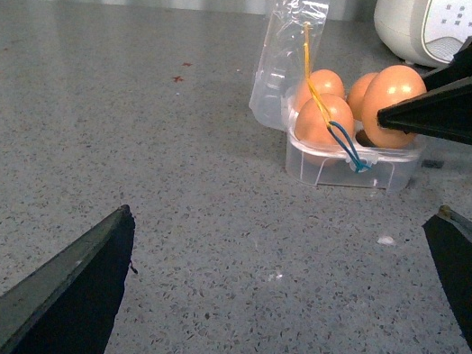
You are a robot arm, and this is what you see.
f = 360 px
how much distance between gripper fingers and the big white plastic appliance at pixel column 439, row 3
Round it. Estimated at 0.42m.
